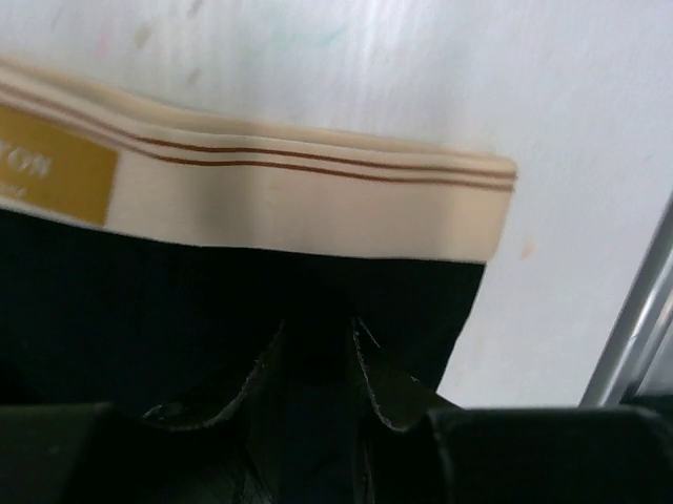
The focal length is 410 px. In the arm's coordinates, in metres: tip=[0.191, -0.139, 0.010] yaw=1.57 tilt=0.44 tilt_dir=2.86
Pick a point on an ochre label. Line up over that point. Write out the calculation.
Ochre label: pixel (55, 170)
Where the gripper would land: (320, 322)
Gap right in the image ≈ -0.071 m
Gap up in the image ≈ 0.059 m
Image right, in the arm's axes = (cos(yaw), sin(yaw)) = (cos(1.57), sin(1.57)) = (0.001, 1.000)
Image up, in the arm's axes = (-sin(yaw), cos(yaw)) = (-1.000, 0.001)
Move = gap right · image right + gap up · image up = -0.071 · (0.001, 1.000) + 0.059 · (-1.000, 0.001) = (-0.059, -0.071) m
New position = tip + move = (0.191, -0.139) + (-0.059, -0.071) = (0.132, -0.210) m
Distance to move = √((-0.059)² + (-0.071)²) = 0.092 m
Lined up already (within 0.02 m)? 0.092 ≥ 0.02, so no
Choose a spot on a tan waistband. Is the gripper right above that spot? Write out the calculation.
Tan waistband: pixel (97, 156)
Where the gripper would land: (320, 322)
Gap right in the image ≈ -0.061 m
Gap up in the image ≈ 0.062 m
Image right, in the arm's axes = (cos(yaw), sin(yaw)) = (cos(1.57), sin(1.57)) = (0.001, 1.000)
Image up, in the arm's axes = (-sin(yaw), cos(yaw)) = (-1.000, 0.001)
Move = gap right · image right + gap up · image up = -0.061 · (0.001, 1.000) + 0.062 · (-1.000, 0.001) = (-0.062, -0.061) m
New position = tip + move = (0.191, -0.139) + (-0.062, -0.061) = (0.129, -0.200) m
Distance to move = √((-0.062)² + (-0.061)²) = 0.087 m
Lined up (within 0.02 m)? 0.087 ≥ 0.02, so no
